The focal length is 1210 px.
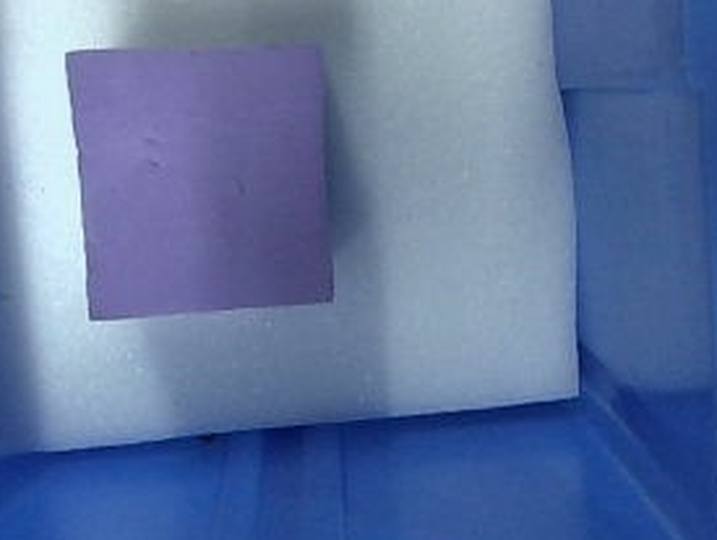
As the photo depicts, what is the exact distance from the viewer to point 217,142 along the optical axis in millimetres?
270

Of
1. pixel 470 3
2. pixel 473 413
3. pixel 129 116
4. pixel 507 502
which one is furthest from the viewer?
pixel 473 413

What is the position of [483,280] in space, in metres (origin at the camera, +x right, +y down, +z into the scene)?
(0.034, 0.003, 0.337)

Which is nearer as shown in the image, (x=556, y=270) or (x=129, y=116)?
(x=129, y=116)

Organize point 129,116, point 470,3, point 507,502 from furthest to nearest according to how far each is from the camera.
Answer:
point 470,3 > point 507,502 > point 129,116

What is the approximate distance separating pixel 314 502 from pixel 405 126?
10.4 cm

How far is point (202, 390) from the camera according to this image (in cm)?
33.8

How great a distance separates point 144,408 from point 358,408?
0.198 feet

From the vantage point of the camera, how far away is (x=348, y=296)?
1.103 ft

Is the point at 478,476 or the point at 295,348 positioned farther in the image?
the point at 295,348

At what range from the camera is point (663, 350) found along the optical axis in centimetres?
26.8

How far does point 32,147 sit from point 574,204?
0.149 meters

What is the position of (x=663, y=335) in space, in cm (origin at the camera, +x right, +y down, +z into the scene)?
(6.5, 1.4, 26.7)

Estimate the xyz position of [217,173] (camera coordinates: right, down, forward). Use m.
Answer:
(-0.032, -0.022, 0.271)

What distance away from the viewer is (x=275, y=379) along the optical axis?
1.111 ft

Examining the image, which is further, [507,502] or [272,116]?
[507,502]

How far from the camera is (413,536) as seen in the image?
281 millimetres

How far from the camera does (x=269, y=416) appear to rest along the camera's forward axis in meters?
0.340

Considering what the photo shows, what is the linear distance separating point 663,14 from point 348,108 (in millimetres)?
109

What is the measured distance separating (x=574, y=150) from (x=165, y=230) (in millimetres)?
119

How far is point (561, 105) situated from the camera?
33.0 centimetres

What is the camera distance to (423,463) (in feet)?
1.062

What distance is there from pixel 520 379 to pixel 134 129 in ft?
0.443
